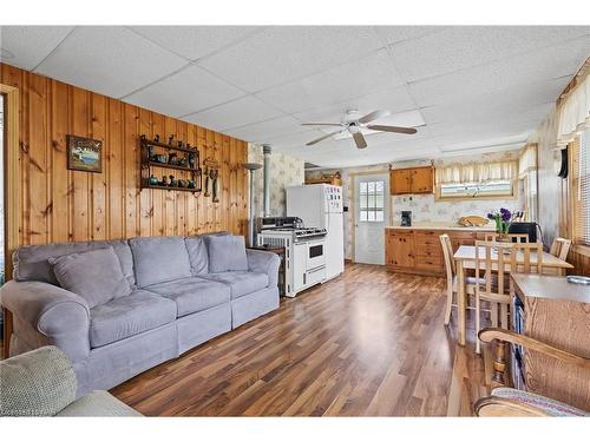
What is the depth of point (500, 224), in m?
3.05
